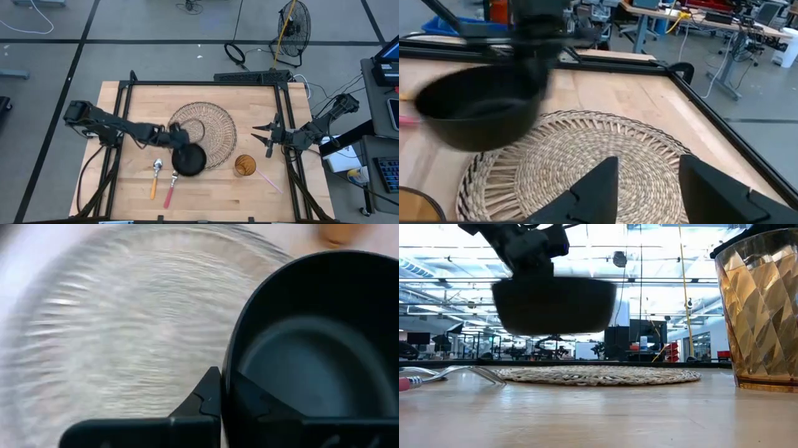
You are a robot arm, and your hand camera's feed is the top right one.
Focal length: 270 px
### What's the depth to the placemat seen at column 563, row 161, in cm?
about 42.9 cm

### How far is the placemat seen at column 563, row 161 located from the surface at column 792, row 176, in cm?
about 212.1 cm

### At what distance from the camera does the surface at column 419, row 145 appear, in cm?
about 42.5 cm

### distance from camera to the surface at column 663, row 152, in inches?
about 19.2 in

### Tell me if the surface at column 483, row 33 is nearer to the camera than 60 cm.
yes

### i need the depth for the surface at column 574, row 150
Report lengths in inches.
about 18.1 in

